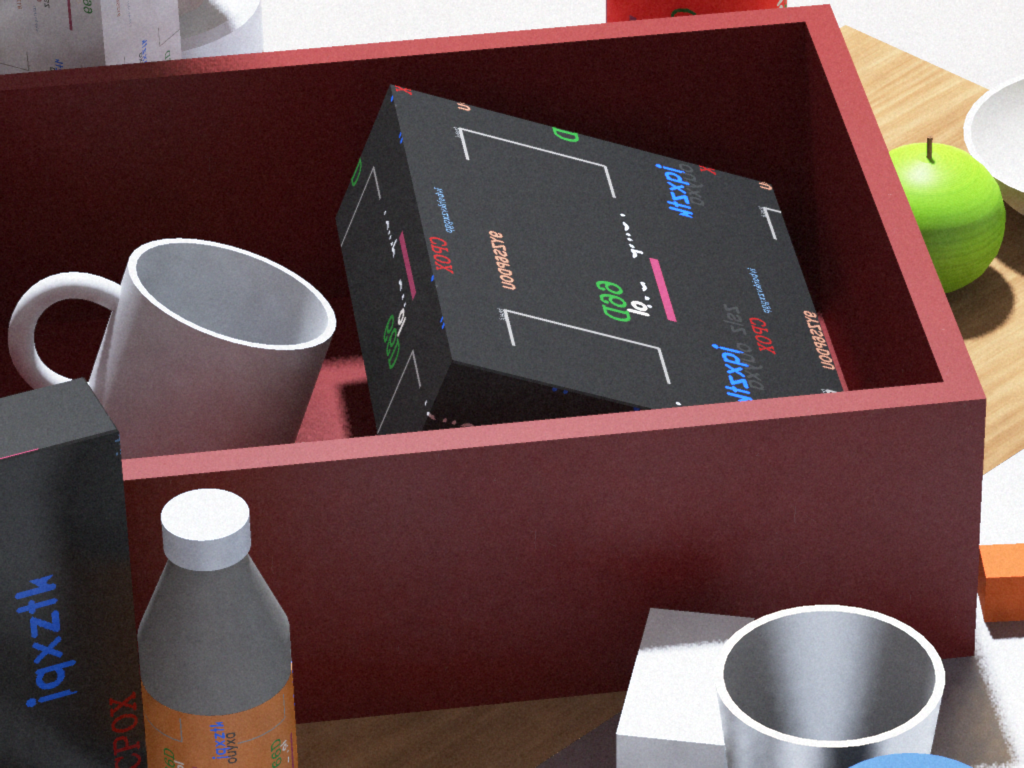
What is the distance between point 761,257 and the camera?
6.056 feet

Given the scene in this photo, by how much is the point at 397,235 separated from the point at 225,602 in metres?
0.283

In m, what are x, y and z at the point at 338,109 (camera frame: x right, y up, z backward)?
(-0.073, 0.115, -1.901)

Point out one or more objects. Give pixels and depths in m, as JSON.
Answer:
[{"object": "mug", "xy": [186, 364], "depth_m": 1.717}, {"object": "bottle", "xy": [215, 646], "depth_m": 1.550}]

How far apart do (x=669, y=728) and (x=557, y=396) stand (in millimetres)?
144

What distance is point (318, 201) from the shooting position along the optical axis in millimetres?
1925

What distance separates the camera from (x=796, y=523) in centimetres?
169.4

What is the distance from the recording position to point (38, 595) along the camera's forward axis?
159.8 cm

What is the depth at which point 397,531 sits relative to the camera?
1.671 metres

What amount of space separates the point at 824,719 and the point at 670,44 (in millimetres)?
385

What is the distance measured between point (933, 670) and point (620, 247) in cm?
29.4

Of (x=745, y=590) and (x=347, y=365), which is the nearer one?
(x=745, y=590)

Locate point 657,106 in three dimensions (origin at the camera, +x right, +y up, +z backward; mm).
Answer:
(62, 118, -1921)

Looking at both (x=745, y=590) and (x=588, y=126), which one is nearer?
(x=745, y=590)

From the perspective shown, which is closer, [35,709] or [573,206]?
[35,709]

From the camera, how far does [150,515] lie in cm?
165.2

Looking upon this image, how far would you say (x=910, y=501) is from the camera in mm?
1695

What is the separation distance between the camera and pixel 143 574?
65.60 inches
